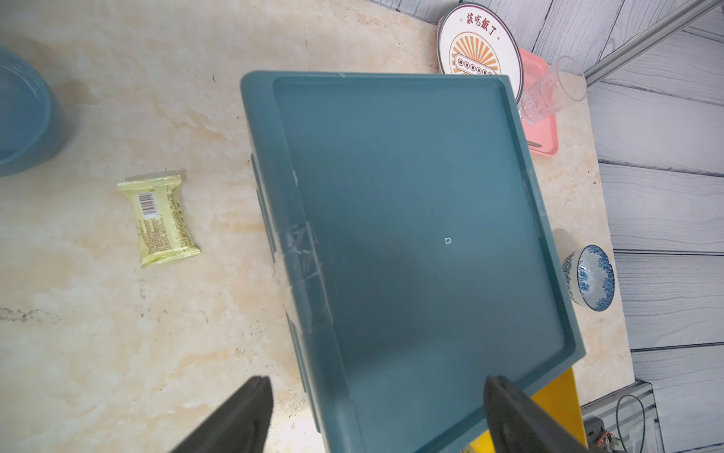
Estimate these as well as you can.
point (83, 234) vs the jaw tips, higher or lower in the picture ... Higher.
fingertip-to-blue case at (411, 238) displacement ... 2.4cm right, then 2.3cm up, then 6.6cm forward.
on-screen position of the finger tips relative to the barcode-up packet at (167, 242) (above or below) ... Below.
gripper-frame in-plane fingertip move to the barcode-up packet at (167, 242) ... 21.8cm left, then 3.9cm down.
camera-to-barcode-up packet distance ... 27.2cm.
